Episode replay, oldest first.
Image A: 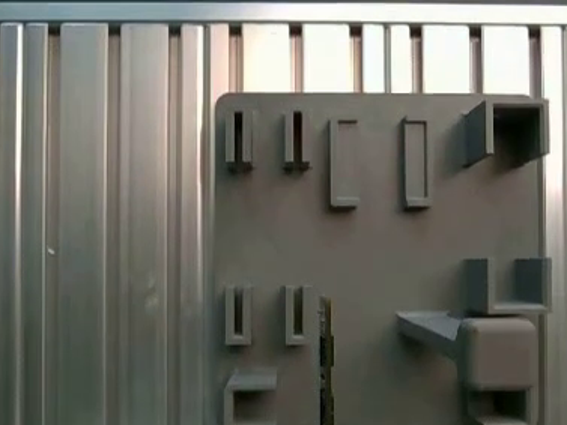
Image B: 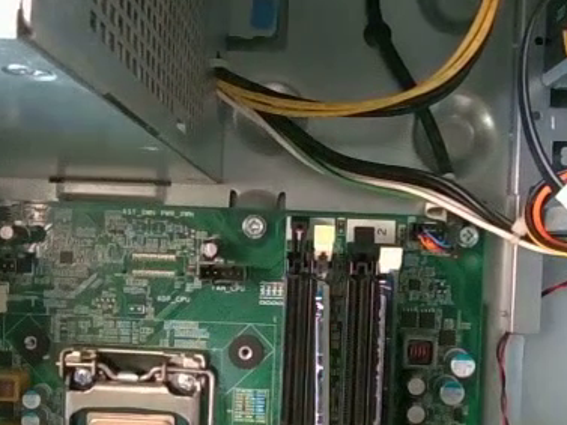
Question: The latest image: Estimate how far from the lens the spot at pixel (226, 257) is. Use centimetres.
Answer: 20.4cm.

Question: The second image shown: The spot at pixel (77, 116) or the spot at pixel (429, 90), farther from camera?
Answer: The spot at pixel (429, 90).

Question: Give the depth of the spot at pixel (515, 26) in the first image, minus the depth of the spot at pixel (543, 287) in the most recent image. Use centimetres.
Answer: 18.8cm.

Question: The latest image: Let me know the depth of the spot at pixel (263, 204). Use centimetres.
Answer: 21.3cm.

